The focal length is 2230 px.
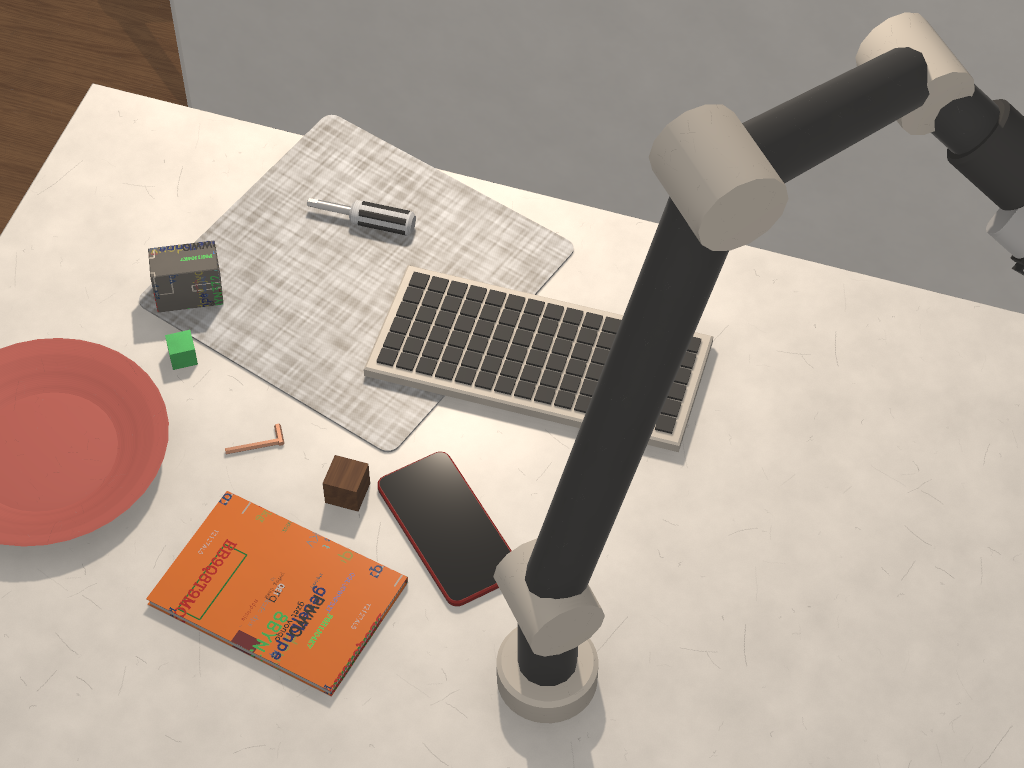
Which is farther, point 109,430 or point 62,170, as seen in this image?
point 62,170

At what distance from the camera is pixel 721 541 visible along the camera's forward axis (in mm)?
1970

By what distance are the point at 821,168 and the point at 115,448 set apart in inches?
32.20

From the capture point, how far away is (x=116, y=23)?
3.68 meters

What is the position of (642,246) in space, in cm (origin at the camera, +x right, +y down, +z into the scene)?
(12.7, -13.4, 216.9)

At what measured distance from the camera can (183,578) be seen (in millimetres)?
1937

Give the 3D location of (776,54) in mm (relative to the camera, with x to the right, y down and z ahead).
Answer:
(267, -333, 2253)

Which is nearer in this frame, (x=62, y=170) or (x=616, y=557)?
(x=616, y=557)

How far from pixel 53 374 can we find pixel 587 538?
62.9cm

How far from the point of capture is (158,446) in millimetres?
2006

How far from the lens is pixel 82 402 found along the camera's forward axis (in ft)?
6.75

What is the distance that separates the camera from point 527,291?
6.999 feet

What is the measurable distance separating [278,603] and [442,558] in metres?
0.15

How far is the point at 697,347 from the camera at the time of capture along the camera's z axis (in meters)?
2.07

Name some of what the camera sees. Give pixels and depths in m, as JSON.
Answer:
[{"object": "screwdriver", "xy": [372, 215], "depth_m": 2.160}, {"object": "block", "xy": [346, 483], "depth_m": 1.969}]

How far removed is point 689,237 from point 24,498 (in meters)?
0.80

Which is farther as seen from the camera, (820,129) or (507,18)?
(507,18)

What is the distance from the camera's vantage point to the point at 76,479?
78.95 inches
